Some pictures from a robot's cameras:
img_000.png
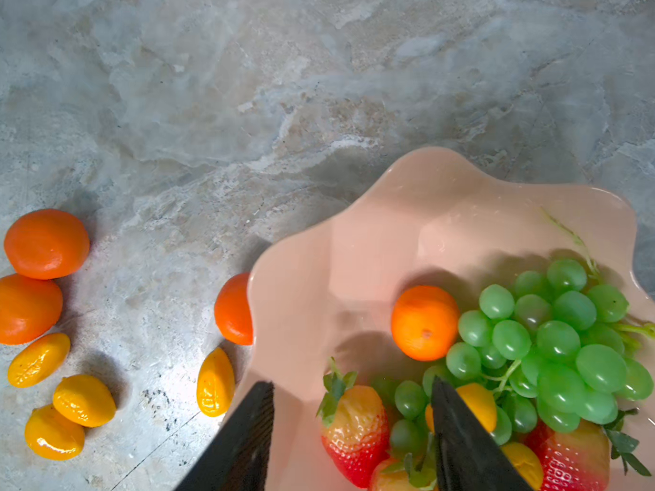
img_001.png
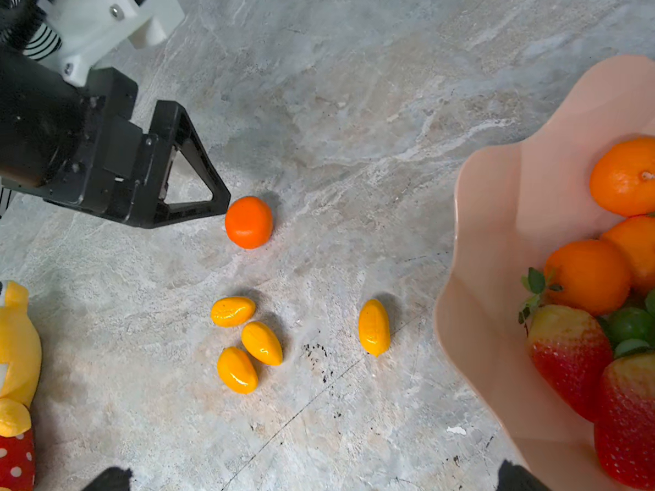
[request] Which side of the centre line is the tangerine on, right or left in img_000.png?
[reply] right
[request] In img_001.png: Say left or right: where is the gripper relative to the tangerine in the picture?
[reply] left
